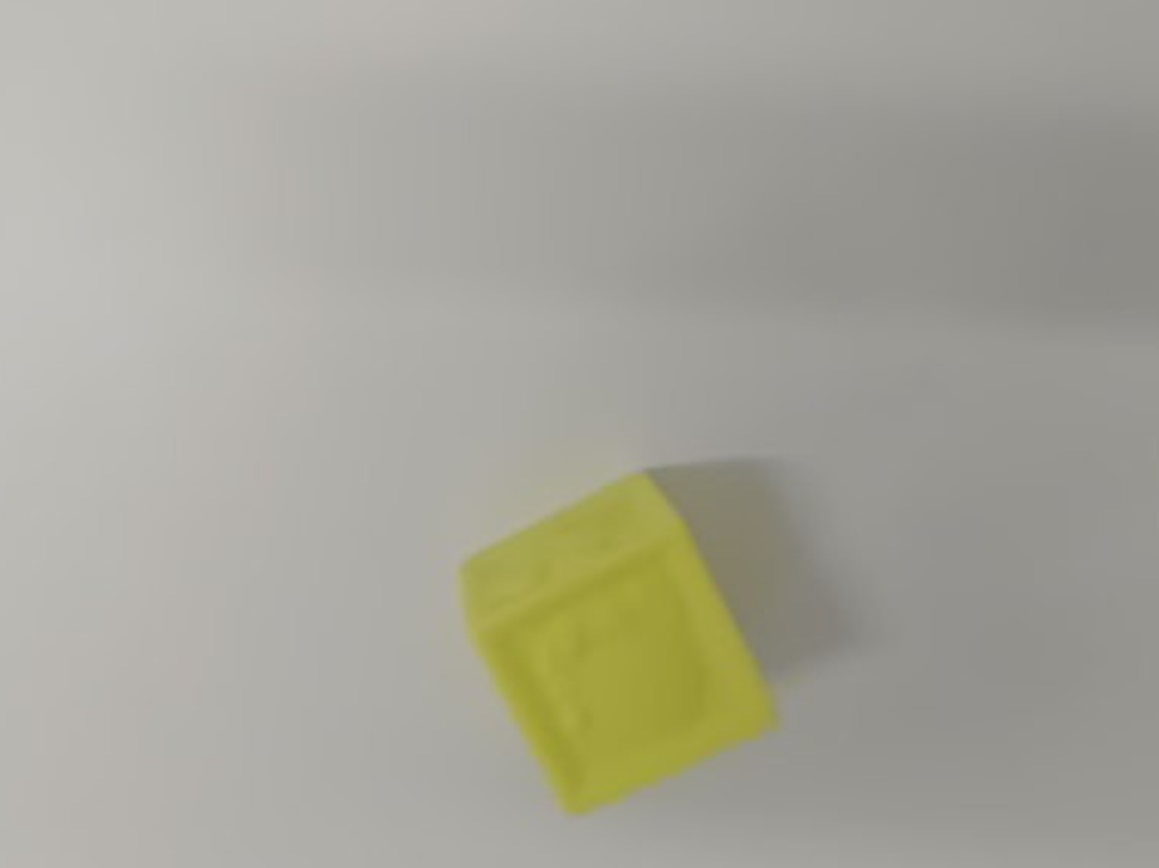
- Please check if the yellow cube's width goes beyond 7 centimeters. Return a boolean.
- False
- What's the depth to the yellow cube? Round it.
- Roughly 35 centimeters from the viewpoint.
